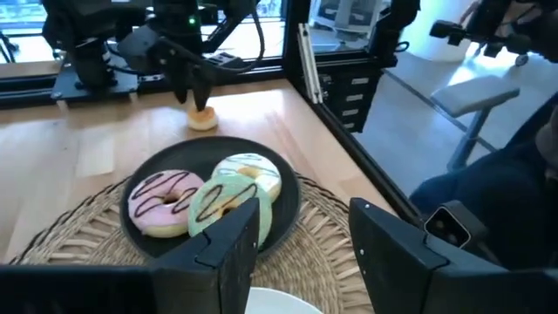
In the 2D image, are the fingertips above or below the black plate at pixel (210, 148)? below
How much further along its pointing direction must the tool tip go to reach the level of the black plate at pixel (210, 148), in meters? 0.271m
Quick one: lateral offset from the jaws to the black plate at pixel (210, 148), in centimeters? 10.8cm left
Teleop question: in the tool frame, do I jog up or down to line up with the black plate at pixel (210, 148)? down
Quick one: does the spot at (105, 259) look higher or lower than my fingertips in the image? lower
